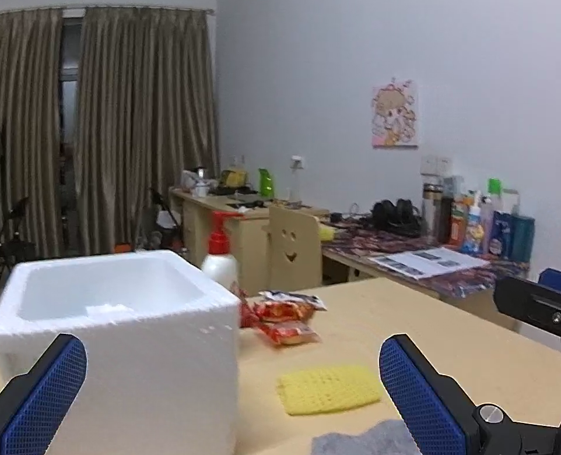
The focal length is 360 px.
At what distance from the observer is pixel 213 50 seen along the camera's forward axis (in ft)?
12.229

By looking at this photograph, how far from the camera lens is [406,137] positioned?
5.027ft

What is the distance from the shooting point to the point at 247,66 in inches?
117.47

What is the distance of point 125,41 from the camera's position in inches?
125.69

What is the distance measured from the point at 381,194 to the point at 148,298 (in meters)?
1.507

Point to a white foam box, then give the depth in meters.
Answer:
(125, 363), 0.206 meters

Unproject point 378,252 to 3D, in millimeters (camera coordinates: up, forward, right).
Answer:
(-77, 1098, 308)

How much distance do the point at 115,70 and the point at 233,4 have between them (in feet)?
4.643

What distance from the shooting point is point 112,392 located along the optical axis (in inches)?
7.98

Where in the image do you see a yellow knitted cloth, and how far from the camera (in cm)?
[326,388], 36.8 cm

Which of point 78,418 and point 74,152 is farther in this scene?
point 74,152

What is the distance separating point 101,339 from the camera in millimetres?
195

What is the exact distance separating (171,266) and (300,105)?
84.74 inches

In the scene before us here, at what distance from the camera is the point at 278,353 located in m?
0.487

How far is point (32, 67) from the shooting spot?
2773 mm

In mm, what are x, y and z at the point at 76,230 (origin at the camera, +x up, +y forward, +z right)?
(-26, 3375, -2158)

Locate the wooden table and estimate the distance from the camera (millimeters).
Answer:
(432, 328), 572 millimeters

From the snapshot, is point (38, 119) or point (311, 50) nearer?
point (311, 50)

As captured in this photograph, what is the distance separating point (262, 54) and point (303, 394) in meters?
2.868

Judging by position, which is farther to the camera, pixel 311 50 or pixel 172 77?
pixel 172 77
